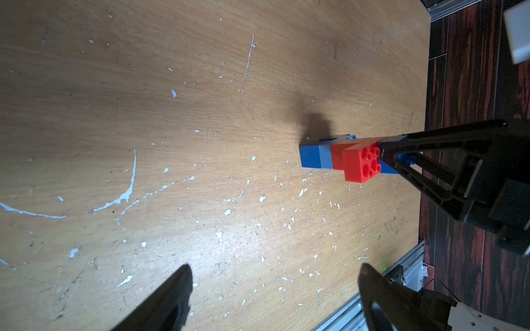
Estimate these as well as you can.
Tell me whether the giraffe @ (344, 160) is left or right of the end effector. Right, as far as I can tell.
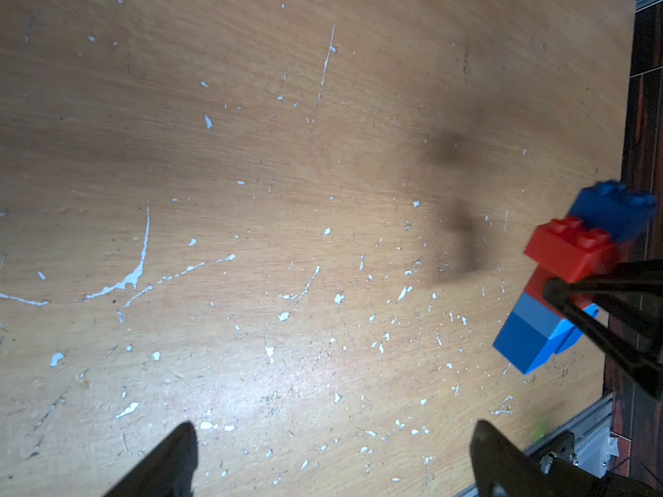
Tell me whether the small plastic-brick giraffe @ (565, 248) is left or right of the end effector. Right, as far as I can tell.
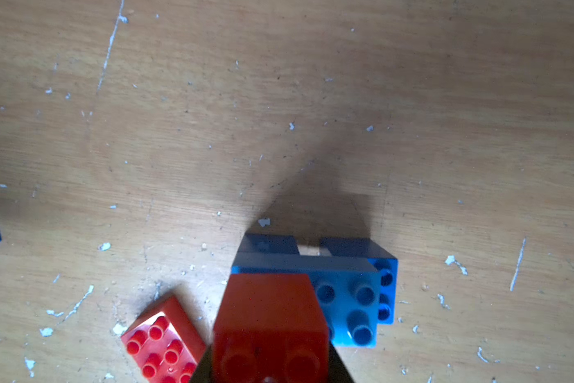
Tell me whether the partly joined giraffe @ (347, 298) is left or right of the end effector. Right, as far as I can tell.
